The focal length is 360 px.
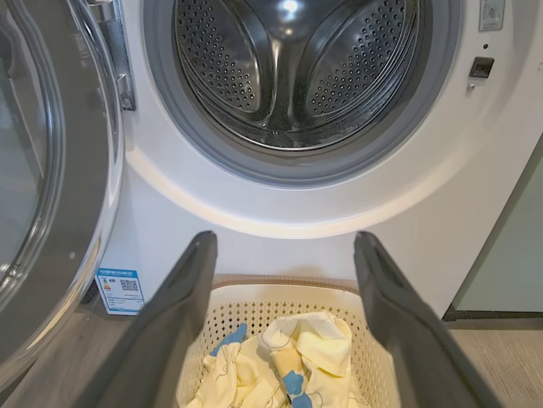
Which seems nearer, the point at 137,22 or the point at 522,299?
the point at 137,22

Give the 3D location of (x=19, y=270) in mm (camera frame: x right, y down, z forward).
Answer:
(-211, 56, 302)

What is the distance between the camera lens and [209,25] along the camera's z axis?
0.37 meters

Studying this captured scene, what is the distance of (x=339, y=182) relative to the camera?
47.0cm

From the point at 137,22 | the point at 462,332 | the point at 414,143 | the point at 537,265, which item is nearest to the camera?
the point at 137,22

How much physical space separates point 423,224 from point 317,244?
150 millimetres

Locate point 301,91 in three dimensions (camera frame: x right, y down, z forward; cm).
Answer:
(3.5, -13.3, 41.5)

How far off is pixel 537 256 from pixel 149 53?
60.3 cm

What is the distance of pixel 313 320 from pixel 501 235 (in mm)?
296

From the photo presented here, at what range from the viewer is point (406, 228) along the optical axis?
0.49m

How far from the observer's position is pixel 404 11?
35.7cm

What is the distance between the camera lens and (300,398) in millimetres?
442

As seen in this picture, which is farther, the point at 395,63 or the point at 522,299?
the point at 522,299

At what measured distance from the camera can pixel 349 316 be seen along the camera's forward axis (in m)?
0.54

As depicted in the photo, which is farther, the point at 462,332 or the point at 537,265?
the point at 462,332

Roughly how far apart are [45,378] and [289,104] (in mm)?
577

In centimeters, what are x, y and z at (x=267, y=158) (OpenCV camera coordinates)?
(-0.5, -5.9, 46.3)

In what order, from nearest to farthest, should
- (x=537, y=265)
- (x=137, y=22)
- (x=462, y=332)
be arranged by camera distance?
(x=137, y=22), (x=537, y=265), (x=462, y=332)

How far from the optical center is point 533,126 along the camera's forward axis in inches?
15.34

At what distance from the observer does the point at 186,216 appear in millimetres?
488

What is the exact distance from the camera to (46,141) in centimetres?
30.4

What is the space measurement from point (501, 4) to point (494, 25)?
20 mm

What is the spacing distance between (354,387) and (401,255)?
197 millimetres
